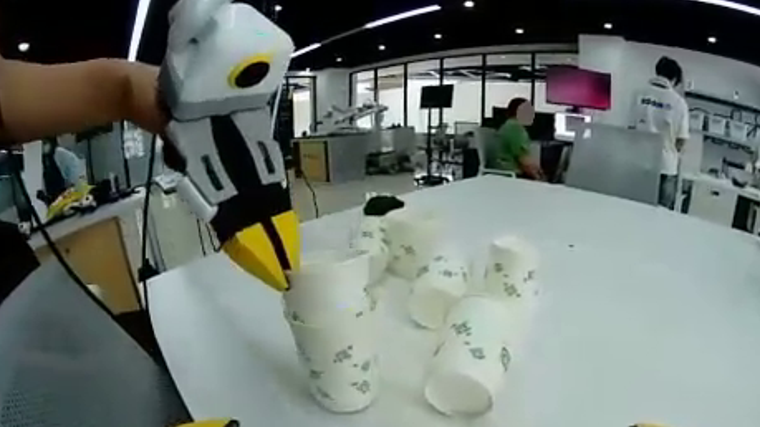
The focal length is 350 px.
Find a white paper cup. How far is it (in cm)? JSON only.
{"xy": [327, 288], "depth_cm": 21.5}
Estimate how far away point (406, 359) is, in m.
0.32
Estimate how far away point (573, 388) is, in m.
0.28
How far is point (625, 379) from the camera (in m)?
0.28
